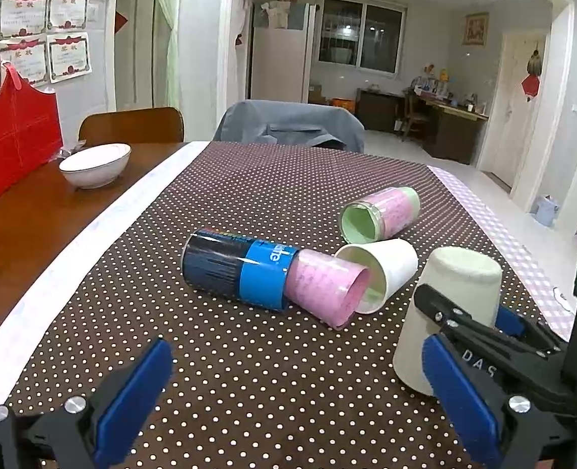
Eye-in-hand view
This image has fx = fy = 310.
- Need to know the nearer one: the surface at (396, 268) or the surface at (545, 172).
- The surface at (396, 268).
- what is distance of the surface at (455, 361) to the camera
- 0.08 meters.
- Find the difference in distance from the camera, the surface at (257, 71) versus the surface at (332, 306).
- 3.18 meters.
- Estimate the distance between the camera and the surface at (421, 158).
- 3.55 meters.
